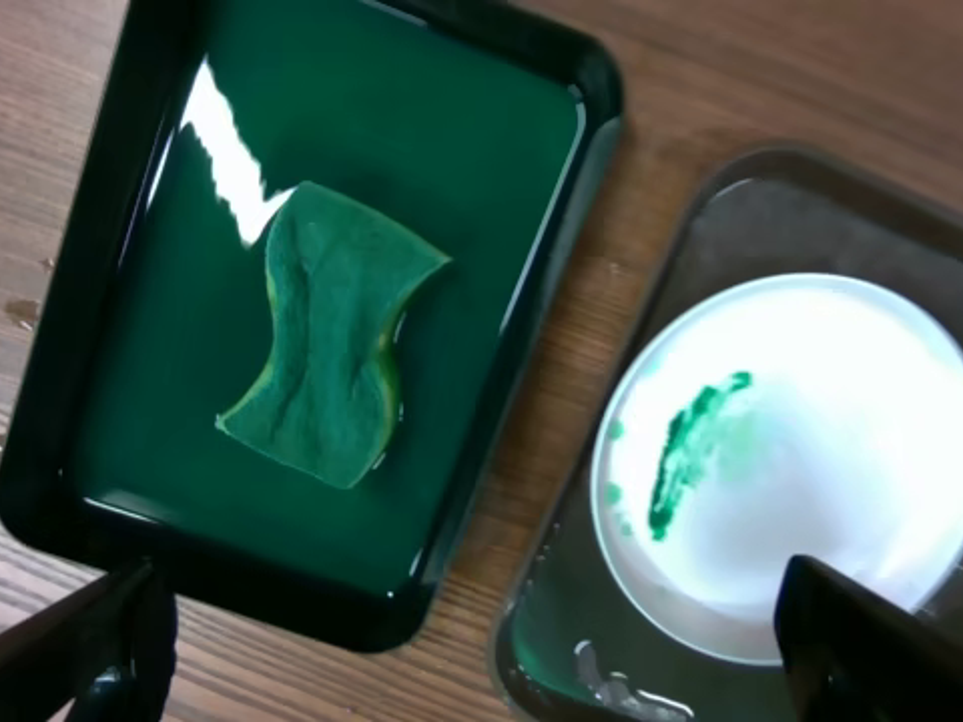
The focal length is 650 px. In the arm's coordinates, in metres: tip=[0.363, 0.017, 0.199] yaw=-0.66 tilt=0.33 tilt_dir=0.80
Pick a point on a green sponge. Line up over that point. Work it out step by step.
Green sponge: at (311, 418)
Where the gripper would land: (458, 377)
Error right in the image ≈ -0.061 m
Error up in the image ≈ -0.012 m
Image right, in the arm's axes = (cos(yaw), sin(yaw)) = (cos(-0.66), sin(-0.66)) = (0.790, -0.613)
Image up, in the arm's axes = (-sin(yaw), cos(yaw)) = (0.613, 0.790)
Move = error right × image right + error up × image up = -0.061 × (0.790, -0.613) + (-0.012) × (0.613, 0.790) = (-0.056, 0.028) m
Target = tip + move = (0.363, 0.017) + (-0.056, 0.028) = (0.307, 0.045) m
Length of the move = √((-0.056)² + 0.028²) = 0.063 m
Lined up to begin with (within 0.02 m)? 0.063 ≥ 0.02, so no
